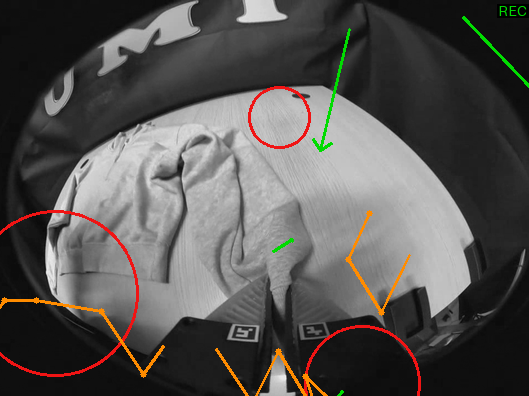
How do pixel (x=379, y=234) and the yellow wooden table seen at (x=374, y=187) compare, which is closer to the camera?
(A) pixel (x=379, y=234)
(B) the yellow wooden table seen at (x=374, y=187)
A
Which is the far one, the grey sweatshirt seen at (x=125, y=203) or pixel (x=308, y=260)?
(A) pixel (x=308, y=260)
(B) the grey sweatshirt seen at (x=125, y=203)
B
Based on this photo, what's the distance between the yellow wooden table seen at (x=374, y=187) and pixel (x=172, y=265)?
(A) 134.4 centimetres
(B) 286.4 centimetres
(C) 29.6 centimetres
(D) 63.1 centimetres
C
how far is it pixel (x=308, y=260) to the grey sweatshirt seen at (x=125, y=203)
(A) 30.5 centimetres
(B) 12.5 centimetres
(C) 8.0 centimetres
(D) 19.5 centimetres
A
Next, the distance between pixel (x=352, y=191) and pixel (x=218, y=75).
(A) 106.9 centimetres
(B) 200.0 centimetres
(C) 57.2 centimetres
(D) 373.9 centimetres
C
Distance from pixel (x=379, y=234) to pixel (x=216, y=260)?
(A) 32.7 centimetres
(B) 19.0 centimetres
B
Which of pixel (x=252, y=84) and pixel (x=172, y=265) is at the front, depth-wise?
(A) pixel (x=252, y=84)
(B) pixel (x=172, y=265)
B
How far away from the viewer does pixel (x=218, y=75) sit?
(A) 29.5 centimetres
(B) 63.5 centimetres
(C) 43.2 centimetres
C
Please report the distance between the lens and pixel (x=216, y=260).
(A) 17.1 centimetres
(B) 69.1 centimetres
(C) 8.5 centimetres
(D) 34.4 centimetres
A
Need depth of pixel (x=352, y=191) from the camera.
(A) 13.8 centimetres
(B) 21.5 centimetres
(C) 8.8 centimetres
B
